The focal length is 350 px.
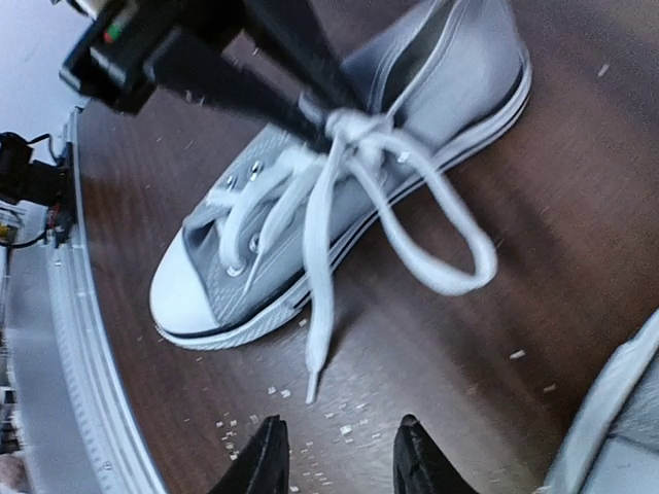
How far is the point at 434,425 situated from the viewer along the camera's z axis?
0.143 m

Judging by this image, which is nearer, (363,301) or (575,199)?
(575,199)

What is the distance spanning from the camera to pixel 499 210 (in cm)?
14.8

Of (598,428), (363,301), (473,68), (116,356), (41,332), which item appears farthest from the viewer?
(41,332)

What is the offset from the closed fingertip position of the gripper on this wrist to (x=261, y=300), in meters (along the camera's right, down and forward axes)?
(-0.036, -0.029, 0.069)

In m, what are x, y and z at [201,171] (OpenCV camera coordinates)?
(-0.103, -0.057, 0.254)

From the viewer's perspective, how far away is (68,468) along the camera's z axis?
309 mm

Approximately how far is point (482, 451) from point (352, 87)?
0.164 meters

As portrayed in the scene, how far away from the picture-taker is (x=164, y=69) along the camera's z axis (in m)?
0.091

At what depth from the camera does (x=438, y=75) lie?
0.396 feet

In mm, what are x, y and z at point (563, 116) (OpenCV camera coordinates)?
(113, -63, 139)

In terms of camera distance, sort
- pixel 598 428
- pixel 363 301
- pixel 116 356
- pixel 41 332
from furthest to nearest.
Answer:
pixel 41 332
pixel 116 356
pixel 363 301
pixel 598 428

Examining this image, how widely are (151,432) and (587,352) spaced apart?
0.996 feet

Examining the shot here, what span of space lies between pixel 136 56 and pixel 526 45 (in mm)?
189

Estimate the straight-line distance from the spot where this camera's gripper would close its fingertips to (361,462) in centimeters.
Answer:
8.4

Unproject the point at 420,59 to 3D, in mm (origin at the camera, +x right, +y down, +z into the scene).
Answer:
(35, -75, 125)

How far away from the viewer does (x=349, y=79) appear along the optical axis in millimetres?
121

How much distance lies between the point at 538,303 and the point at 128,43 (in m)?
0.185

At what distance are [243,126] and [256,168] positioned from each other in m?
0.101

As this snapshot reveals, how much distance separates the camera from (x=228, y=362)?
20.5 cm

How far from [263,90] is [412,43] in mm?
66

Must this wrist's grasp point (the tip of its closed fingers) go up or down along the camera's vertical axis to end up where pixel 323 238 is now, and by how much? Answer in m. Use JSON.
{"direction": "up", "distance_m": 0.057}

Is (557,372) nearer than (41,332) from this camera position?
Yes

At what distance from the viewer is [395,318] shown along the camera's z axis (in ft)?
0.532

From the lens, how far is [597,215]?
12.6 centimetres

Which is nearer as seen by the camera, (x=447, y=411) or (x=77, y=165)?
(x=447, y=411)

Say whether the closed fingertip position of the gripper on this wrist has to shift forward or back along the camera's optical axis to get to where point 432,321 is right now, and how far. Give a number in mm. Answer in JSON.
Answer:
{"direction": "forward", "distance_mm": 62}
